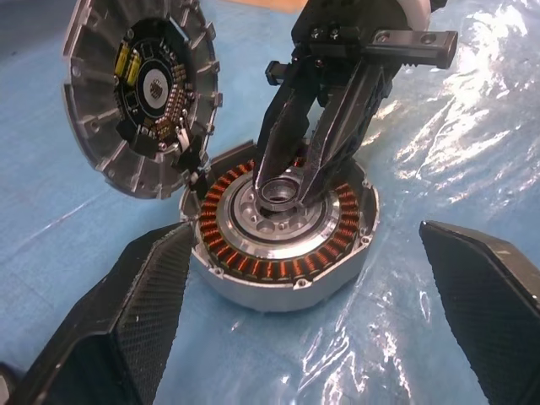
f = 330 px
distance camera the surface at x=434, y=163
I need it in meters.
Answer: 0.201m
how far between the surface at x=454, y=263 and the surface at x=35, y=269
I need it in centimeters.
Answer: 18.6cm
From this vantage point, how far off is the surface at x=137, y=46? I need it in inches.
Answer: 4.9in
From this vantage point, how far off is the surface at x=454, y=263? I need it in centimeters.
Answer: 8.3cm
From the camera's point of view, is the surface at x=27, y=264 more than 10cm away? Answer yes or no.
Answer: yes
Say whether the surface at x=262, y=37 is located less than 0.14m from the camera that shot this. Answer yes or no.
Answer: no
